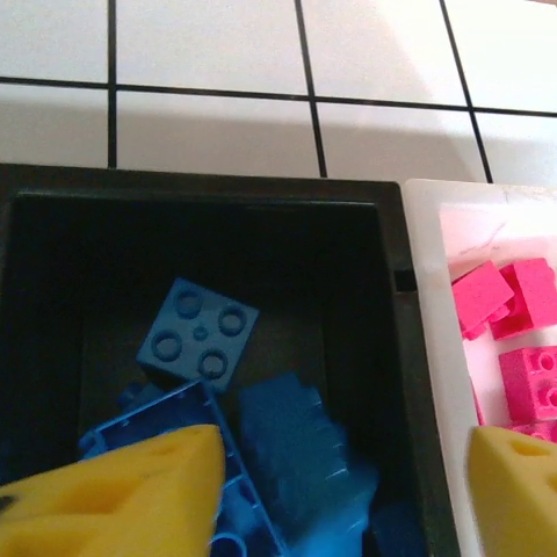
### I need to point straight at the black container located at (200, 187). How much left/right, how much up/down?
Left by 41 millimetres, up by 38 millimetres

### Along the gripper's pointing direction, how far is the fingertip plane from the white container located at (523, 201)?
90 millimetres

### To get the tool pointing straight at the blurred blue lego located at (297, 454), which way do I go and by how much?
Left by 15 millimetres, down by 50 millimetres

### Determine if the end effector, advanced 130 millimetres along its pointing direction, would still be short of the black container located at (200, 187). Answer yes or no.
No

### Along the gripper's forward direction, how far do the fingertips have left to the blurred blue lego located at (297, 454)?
45 millimetres

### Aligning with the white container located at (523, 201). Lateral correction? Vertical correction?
Right by 65 millimetres, up by 25 millimetres

